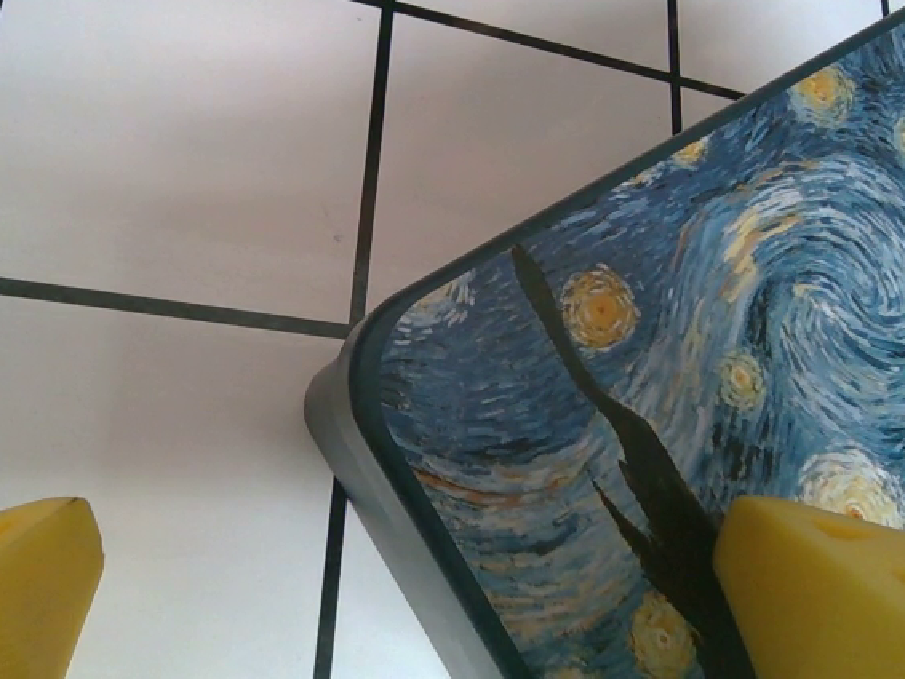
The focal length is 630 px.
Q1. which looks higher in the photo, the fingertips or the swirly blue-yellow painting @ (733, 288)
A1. The swirly blue-yellow painting @ (733, 288) is higher in the photo.

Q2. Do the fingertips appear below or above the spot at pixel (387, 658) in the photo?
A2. The fingertips appear above the spot at pixel (387, 658) in the photo.

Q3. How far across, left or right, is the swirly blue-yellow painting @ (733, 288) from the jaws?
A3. Something like 5.2 centimetres to the right.

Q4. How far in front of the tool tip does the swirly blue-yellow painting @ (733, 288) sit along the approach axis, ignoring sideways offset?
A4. I'd say 2.3 centimetres.

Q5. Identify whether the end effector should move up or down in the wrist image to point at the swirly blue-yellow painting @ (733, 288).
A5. Go up to aim at the swirly blue-yellow painting @ (733, 288).

